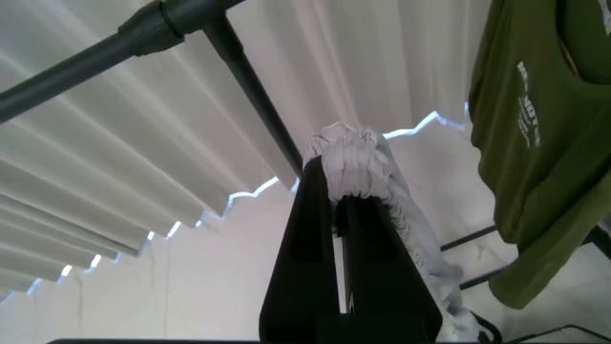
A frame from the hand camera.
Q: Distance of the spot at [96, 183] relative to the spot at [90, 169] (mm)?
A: I'd say 93mm.
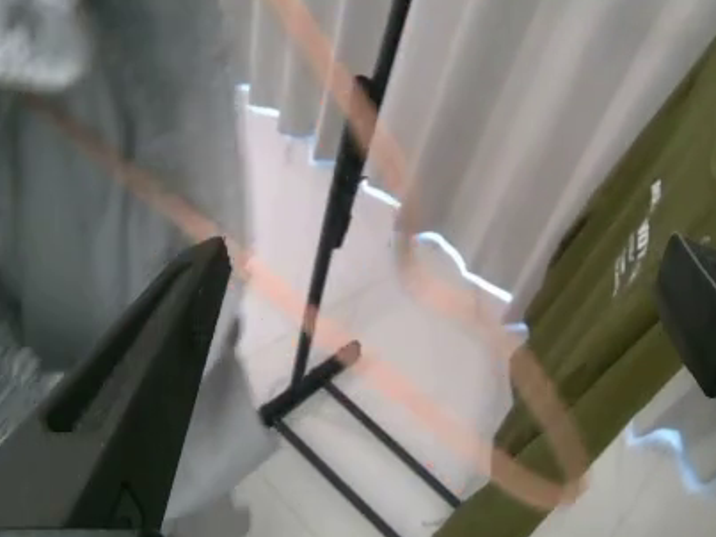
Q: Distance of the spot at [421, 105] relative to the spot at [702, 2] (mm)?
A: I'd say 703mm.
